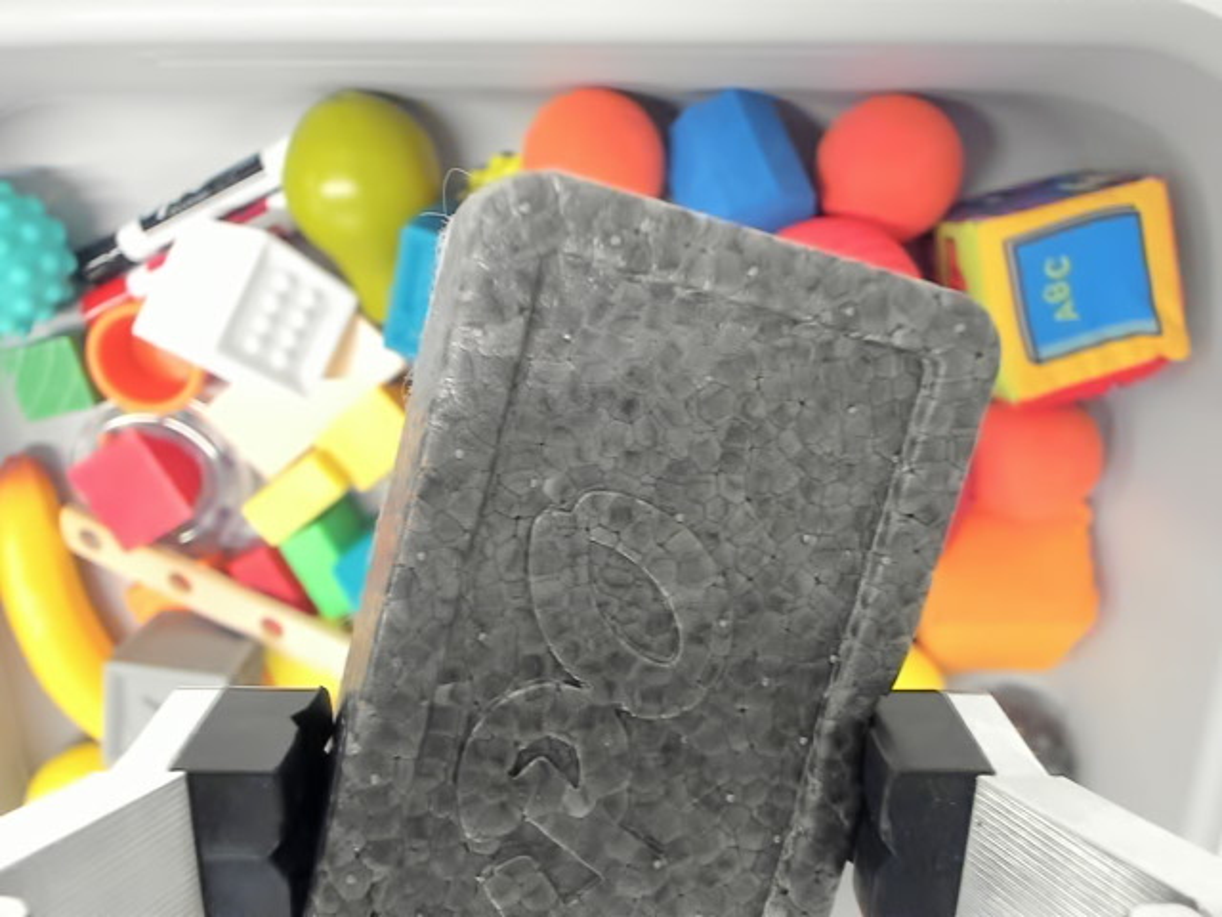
Q: Would a block dropped immediately to the image-right of the grey eraser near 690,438 crowd the space between the grey eraser and the red block near 138,482?
A: no
Q: If the image were mirrored left to right before planning, on which side, left or right, would the red block near 138,482 appear?
A: right
Q: If they were exactly equal in size, which would fill more of the frame: the red block near 138,482 or the grey eraser?
A: the grey eraser
Q: In a depth visualization where nearer surfaces are drawn brighter, which would appear brighter, the grey eraser or the red block near 138,482?
A: the grey eraser
